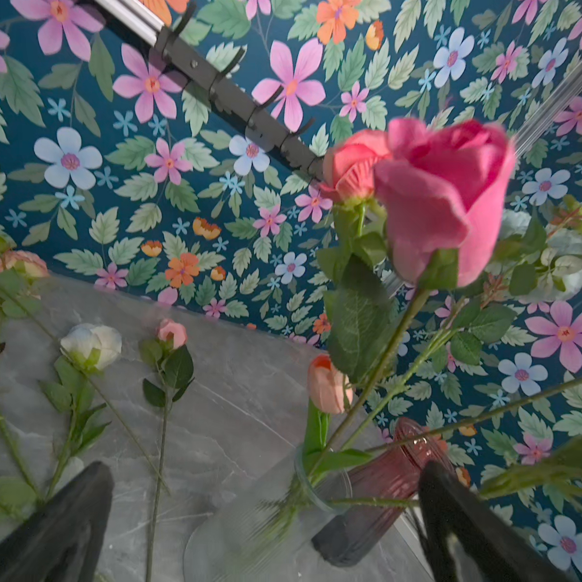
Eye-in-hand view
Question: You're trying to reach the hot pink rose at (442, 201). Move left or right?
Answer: right

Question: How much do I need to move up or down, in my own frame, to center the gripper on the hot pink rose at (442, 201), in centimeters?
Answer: up by 6.5 centimetres

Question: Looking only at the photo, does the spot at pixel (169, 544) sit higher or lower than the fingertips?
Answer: lower

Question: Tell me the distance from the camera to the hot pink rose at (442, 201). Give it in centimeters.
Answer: 10.7 centimetres

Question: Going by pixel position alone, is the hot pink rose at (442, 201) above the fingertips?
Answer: yes

